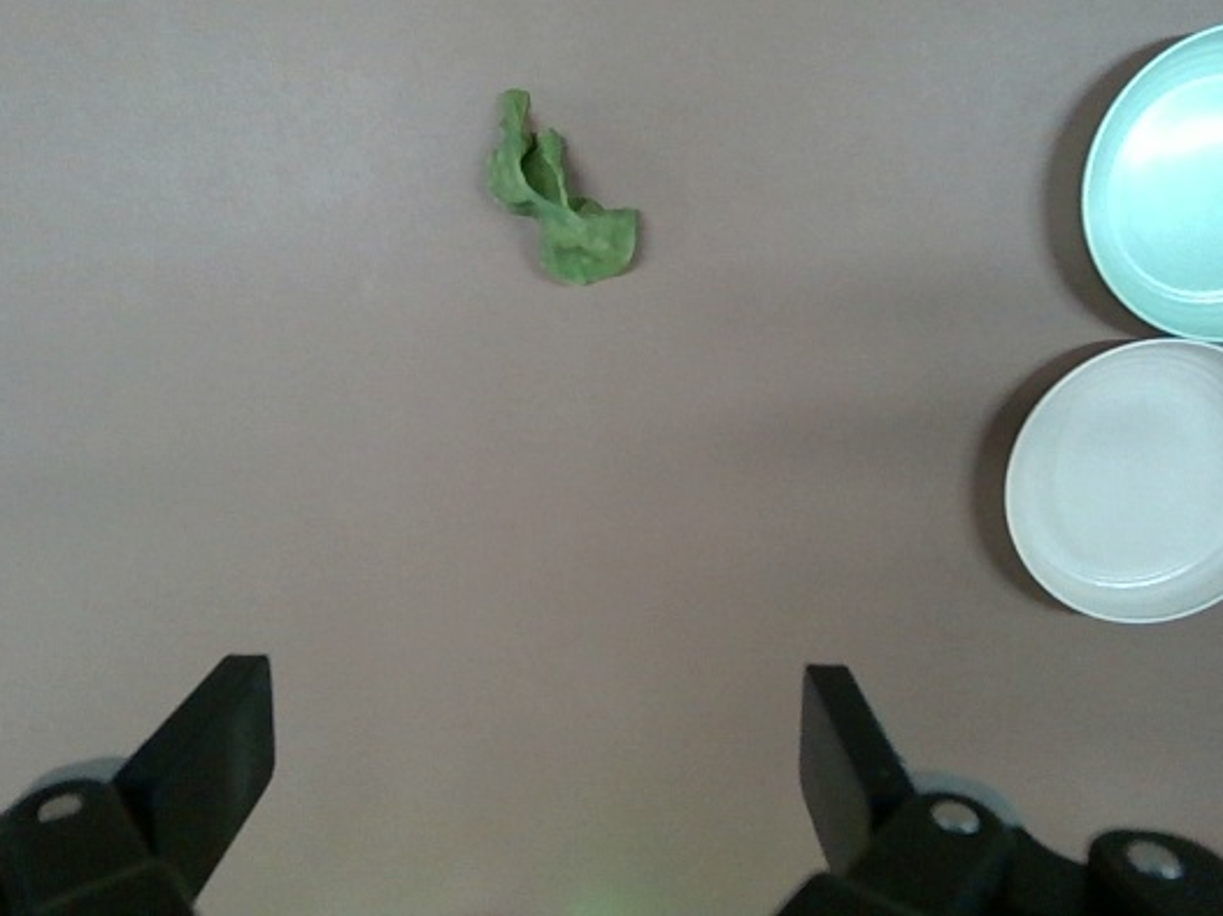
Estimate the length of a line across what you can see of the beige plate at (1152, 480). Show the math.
Real span ≈ 19.6 cm
Edge pixels: (1154, 340), (1154, 621)
Span in pixels = 621 - 340 = 281 px
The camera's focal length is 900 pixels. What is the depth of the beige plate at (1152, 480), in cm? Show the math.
Depth = focal length · real span / span in pixels = 900 · 19.6 / 281 = 62.8 cm
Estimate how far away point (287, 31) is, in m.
0.570
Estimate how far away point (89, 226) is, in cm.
59.2
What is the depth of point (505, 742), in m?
0.657
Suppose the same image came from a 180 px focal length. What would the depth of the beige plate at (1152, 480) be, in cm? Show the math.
Depth = focal length · real span / span in pixels = 180 · 19.6 / 281 = 12.6 cm
